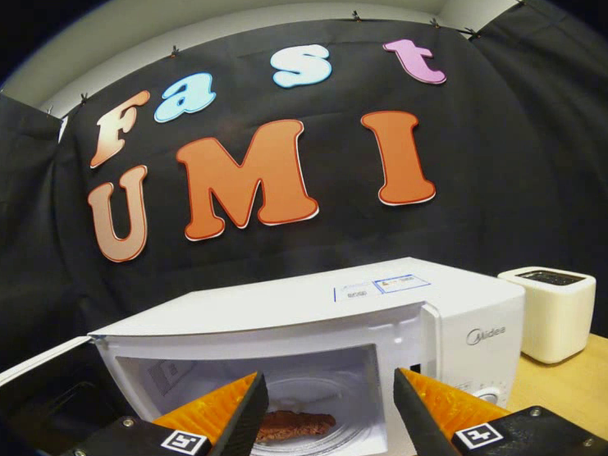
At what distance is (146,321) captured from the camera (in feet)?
0.83

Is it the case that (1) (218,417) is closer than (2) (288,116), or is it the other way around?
(1) (218,417)

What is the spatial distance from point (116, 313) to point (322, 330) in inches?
34.53

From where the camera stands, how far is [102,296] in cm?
69.8

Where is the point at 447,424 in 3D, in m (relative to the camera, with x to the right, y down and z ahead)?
(0.056, 0.087, 0.064)

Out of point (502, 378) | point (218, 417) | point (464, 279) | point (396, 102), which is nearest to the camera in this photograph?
point (218, 417)

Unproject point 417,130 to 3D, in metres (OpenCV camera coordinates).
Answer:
(0.305, -0.317, 0.638)

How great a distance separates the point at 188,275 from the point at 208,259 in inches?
3.31

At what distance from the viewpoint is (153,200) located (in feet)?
2.27

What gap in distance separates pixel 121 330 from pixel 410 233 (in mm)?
626

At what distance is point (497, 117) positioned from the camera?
62.4 centimetres

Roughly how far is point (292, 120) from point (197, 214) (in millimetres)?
381

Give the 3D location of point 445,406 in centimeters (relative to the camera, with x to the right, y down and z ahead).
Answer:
(6.2, 8.8, 7.8)

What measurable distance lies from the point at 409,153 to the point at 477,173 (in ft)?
0.69

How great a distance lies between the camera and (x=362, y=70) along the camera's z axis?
0.67m

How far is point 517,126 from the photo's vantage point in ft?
2.02

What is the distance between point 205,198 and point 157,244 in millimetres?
214

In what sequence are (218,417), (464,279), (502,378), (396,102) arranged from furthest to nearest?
(396,102) → (464,279) → (502,378) → (218,417)

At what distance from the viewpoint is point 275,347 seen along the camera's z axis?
0.18m

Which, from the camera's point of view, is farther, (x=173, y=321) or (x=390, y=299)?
(x=173, y=321)

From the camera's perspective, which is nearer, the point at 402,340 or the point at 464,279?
the point at 402,340

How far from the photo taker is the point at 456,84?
0.65 meters

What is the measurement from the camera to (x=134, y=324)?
0.24 m
